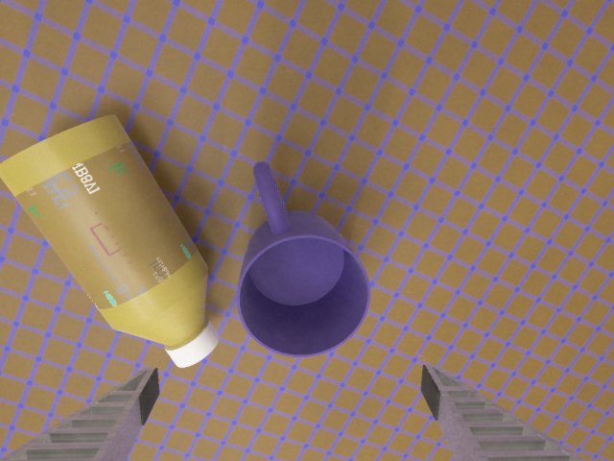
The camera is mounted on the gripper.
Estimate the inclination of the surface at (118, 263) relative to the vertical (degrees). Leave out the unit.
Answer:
81
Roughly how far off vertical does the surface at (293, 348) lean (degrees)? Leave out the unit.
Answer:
1
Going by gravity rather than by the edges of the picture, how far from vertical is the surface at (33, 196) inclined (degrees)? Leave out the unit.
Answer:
67
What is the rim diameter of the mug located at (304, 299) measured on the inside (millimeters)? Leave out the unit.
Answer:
69
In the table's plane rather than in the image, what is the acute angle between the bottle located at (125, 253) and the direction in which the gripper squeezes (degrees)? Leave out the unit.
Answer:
64
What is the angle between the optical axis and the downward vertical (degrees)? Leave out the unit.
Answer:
18
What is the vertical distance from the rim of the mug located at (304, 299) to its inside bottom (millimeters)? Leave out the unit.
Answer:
54
